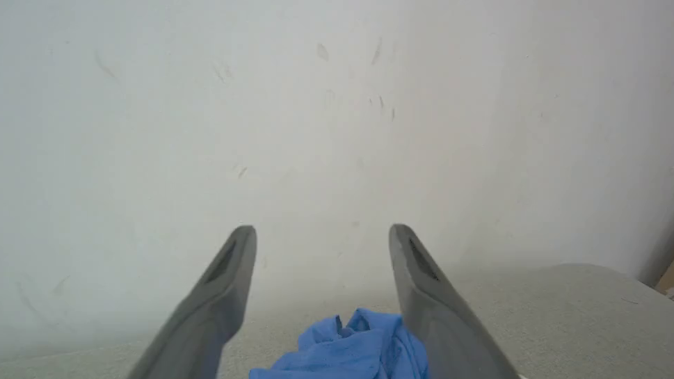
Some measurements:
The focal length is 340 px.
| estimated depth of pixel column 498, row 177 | 53.9cm |
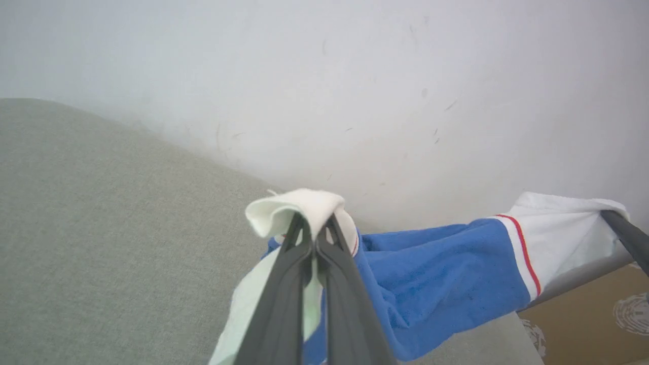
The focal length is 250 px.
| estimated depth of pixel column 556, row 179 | 58.9cm |
